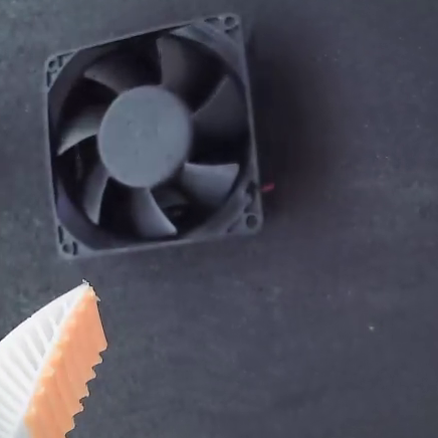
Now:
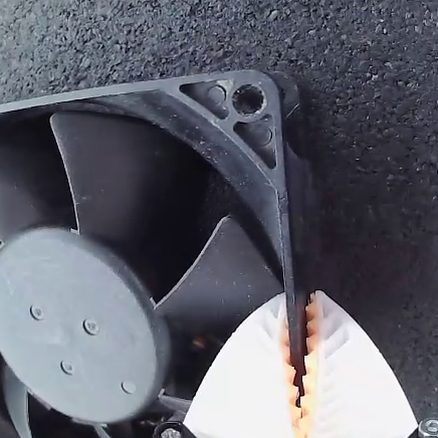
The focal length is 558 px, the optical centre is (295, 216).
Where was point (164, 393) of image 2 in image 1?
[195, 164]
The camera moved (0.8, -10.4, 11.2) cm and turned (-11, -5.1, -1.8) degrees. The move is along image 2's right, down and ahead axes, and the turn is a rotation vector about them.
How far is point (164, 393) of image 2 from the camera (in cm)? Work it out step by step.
In image 1: (195, 164)
Lens distortion: too large to triangulate
Estimated depth ~ 11.0 cm
